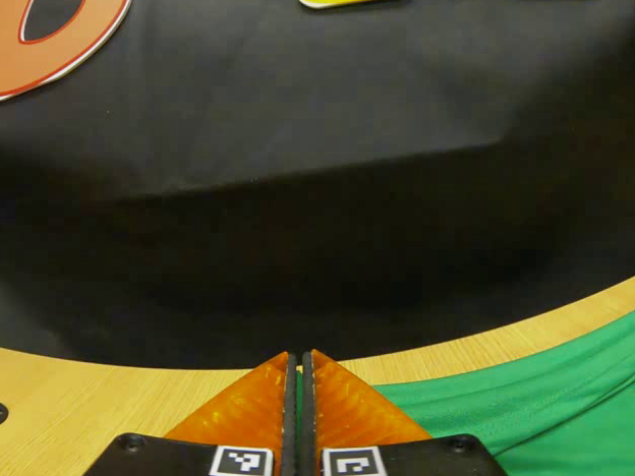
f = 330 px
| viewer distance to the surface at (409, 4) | 21.1 centimetres |
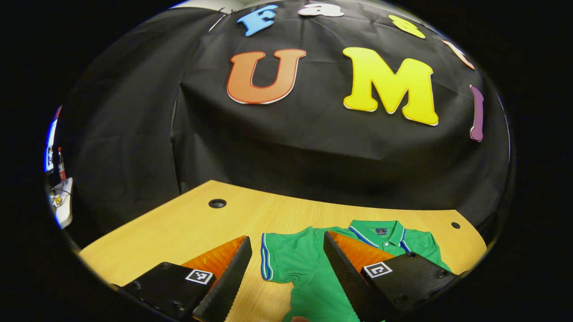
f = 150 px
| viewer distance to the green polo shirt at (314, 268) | 18.4 centimetres |
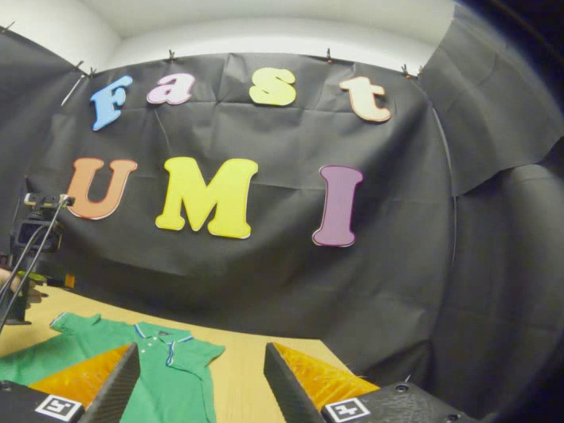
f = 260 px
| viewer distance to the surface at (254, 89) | 98.1 centimetres |
